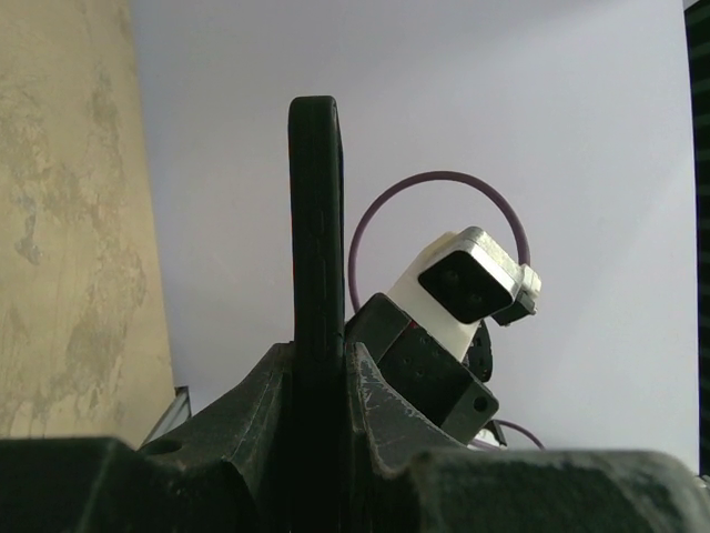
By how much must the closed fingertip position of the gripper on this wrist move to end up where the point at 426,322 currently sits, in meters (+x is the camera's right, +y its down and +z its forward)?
(0.051, 0.005, 0.124)

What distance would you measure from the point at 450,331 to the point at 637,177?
0.722m

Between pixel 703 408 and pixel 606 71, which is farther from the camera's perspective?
pixel 703 408

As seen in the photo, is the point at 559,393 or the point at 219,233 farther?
the point at 559,393

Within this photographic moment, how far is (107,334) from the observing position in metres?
0.509

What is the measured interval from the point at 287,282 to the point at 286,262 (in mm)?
33

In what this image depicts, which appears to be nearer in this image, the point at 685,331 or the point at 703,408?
the point at 685,331

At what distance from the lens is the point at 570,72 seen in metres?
0.797

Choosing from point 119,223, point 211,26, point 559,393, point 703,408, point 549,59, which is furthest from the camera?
point 703,408

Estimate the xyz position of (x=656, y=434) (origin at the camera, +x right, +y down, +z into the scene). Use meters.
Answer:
(0.549, 0.306, 0.868)

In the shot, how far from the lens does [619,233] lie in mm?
828

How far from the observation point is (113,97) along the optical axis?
59.5 centimetres

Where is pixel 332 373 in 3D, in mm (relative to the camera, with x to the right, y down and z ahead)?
(-5, 24, 107)

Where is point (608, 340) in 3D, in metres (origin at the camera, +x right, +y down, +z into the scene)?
(0.447, 0.130, 0.843)

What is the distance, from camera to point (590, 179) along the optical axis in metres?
0.815

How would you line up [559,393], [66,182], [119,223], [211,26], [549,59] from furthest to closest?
[559,393], [549,59], [211,26], [119,223], [66,182]

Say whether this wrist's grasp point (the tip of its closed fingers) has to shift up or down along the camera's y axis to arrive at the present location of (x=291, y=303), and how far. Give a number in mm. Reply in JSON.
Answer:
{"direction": "down", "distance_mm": 35}

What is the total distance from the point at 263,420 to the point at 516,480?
60 millimetres

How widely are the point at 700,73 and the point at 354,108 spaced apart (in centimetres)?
216.6

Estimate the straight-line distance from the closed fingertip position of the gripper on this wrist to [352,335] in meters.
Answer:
0.089

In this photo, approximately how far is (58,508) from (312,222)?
0.079 metres

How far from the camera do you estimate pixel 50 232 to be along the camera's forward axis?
0.409 meters

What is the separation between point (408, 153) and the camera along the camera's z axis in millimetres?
784

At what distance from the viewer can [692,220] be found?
2.752 ft

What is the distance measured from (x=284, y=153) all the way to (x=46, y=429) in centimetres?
51.9

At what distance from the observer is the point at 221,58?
29.33 inches

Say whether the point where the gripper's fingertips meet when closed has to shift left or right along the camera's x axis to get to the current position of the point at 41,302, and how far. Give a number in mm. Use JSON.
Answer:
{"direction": "left", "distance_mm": 248}
